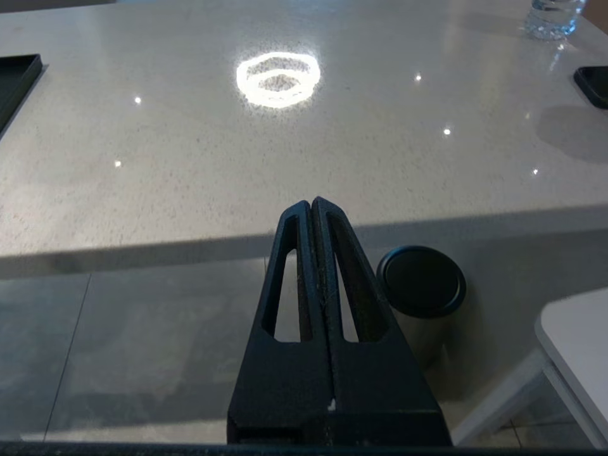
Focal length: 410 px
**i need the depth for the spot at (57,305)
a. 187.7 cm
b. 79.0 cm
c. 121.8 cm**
c

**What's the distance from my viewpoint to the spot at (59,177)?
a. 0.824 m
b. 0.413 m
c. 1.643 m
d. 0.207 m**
b

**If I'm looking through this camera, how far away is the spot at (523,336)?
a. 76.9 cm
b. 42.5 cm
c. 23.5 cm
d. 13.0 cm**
a

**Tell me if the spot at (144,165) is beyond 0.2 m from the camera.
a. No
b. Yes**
b

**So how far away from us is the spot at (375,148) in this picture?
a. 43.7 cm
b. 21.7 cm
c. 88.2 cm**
a

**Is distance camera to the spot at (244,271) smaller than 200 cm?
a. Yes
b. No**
a

